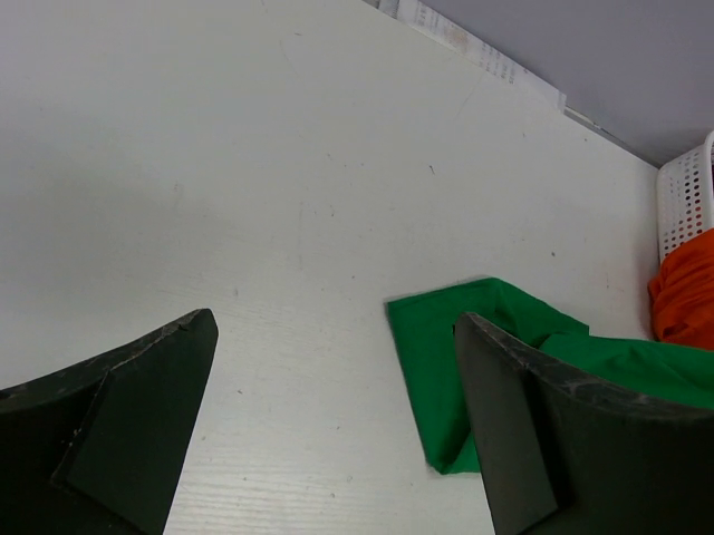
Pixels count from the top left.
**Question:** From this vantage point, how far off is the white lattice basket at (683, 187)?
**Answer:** 65.0 centimeters.

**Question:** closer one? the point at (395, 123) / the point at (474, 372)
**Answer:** The point at (474, 372).

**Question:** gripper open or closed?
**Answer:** The gripper is open.

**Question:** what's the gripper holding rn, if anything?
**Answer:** Nothing

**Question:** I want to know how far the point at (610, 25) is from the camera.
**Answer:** 53.0 centimeters.

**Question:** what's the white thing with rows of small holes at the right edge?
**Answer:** It's a white basket, only partly in view.

